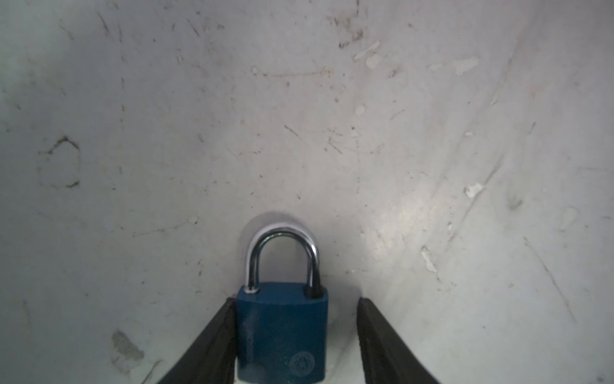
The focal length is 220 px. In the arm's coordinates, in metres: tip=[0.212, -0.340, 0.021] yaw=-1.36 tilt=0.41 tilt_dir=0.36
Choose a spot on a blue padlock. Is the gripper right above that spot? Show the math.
Blue padlock: at (282, 332)
Where the gripper would land: (299, 314)
Error right in the picture ≈ -0.005 m
Error up in the picture ≈ 0.000 m
Picture right, in the arm's axes = (cos(yaw), sin(yaw)) = (cos(-1.36), sin(-1.36)) = (0.209, -0.978)
Picture up, in the arm's axes = (-sin(yaw), cos(yaw)) = (0.978, 0.209)
Move = error right * picture right + error up * picture up = -0.005 * (0.209, -0.978) + 0.000 * (0.978, 0.209) = (-0.001, 0.005) m
Goal = tip + move = (0.212, -0.340) + (-0.001, 0.005) = (0.211, -0.335) m
Length of the move = sqrt((-0.001)^2 + 0.005^2) = 0.005 m
Lined up (within 0.02 m)? 0.005 < 0.02, so yes
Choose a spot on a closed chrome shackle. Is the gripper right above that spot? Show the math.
Closed chrome shackle: at (282, 233)
Where the gripper would land: (299, 314)
Error right in the picture ≈ -0.007 m
Error up in the picture ≈ 0.033 m
Picture right, in the arm's axes = (cos(yaw), sin(yaw)) = (cos(-1.36), sin(-1.36)) = (0.209, -0.978)
Picture up, in the arm's axes = (-sin(yaw), cos(yaw)) = (0.978, 0.209)
Move = error right * picture right + error up * picture up = -0.007 * (0.209, -0.978) + 0.033 * (0.978, 0.209) = (0.031, 0.014) m
Goal = tip + move = (0.212, -0.340) + (0.031, 0.014) = (0.243, -0.326) m
Length of the move = sqrt(0.031^2 + 0.014^2) = 0.034 m
Lined up (within 0.02 m)? 0.034 >= 0.02, so no
